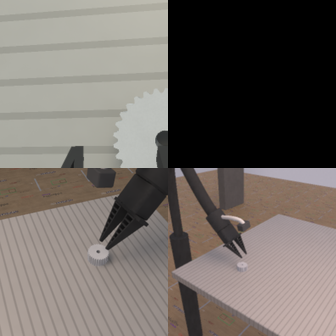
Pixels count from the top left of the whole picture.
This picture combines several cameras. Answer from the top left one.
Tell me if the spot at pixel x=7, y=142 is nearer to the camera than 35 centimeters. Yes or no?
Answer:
yes
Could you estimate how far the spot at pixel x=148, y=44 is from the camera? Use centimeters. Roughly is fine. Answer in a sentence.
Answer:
From where the picture was taken, the spot at pixel x=148, y=44 is about 18 centimeters away.
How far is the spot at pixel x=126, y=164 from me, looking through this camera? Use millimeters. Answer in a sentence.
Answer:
Along the camera's viewing axis, the spot at pixel x=126, y=164 is 154 millimeters out.
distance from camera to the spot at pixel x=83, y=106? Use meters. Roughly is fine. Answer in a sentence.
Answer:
From the viewpoint of this photo, the spot at pixel x=83, y=106 is 0.18 meters away.
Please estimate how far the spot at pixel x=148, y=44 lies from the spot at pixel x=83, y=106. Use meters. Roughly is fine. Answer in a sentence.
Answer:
The estimated distance from the spot at pixel x=83, y=106 to the spot at pixel x=148, y=44 is 0.04 meters.
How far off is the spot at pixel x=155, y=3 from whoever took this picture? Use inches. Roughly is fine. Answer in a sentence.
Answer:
The range from the camera to the spot at pixel x=155, y=3 is 7 inches.
